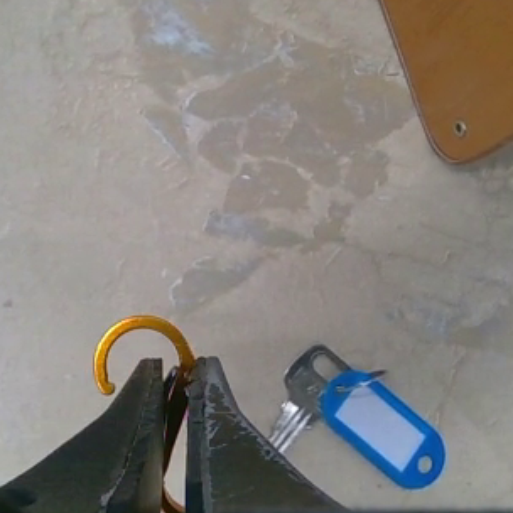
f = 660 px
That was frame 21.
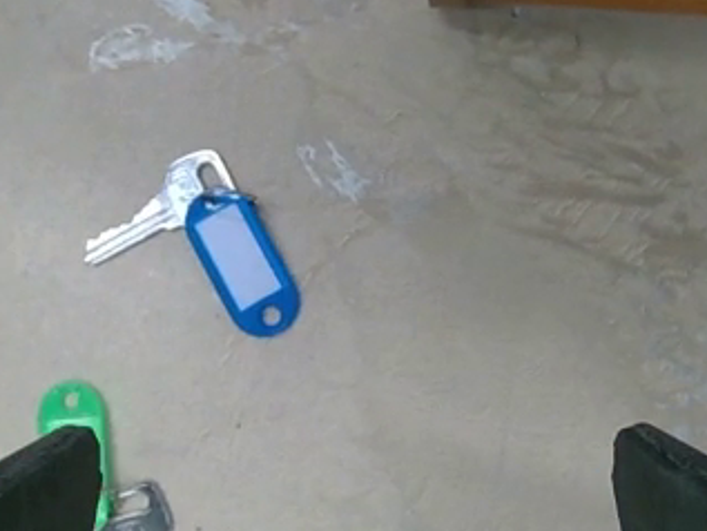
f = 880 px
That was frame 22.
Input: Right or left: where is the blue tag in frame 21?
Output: right
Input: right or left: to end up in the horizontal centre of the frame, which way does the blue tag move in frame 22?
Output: right
